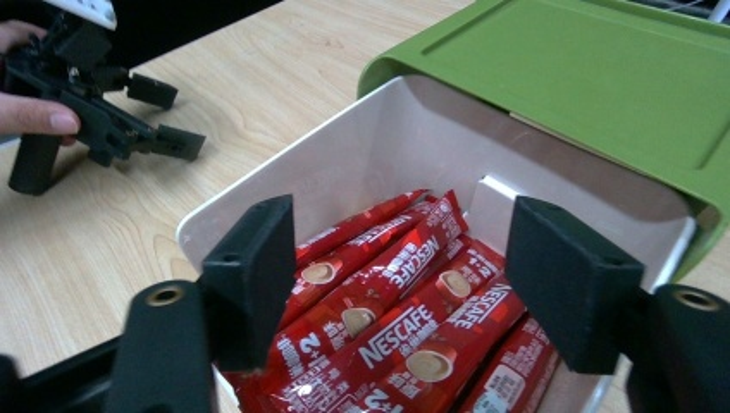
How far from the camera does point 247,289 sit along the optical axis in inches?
2.70

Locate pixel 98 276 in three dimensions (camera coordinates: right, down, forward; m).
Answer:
(-0.184, 0.049, 0.257)

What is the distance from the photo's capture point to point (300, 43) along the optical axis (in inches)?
17.60

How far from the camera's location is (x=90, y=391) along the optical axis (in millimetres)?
60

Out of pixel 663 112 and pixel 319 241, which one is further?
pixel 319 241

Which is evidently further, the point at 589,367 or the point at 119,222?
the point at 119,222

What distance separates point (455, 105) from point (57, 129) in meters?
0.263

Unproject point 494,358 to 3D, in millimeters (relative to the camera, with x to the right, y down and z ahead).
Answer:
(51, 60, 145)

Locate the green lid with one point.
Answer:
(593, 78)

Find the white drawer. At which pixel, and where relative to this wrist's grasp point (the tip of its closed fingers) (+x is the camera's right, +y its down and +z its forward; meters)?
[326, 183], offset (-0.028, -0.018, 0.073)

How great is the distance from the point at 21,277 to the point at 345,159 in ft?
0.824

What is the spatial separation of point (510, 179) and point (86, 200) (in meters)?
0.322

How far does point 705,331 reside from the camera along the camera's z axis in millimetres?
54

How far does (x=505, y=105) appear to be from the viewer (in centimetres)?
14.4

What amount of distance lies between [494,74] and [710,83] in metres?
0.085

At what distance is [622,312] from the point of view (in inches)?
2.69

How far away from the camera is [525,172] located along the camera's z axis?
0.559 ft

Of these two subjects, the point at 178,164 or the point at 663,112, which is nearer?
the point at 663,112

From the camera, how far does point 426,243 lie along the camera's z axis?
0.184 m
